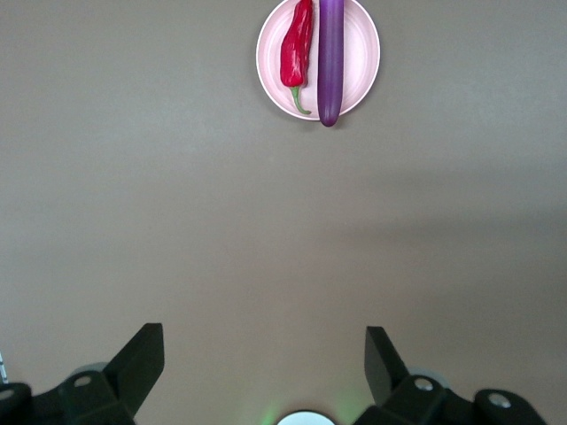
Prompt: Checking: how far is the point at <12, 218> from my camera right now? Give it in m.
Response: 0.668 metres.

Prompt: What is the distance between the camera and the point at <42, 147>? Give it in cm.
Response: 63.5 centimetres.

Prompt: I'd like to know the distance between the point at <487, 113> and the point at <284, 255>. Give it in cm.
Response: 43.0 centimetres.

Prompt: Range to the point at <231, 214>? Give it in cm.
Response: 64.0 centimetres.

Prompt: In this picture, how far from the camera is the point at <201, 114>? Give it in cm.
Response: 60.5 centimetres.

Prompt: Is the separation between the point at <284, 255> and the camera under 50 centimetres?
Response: No.

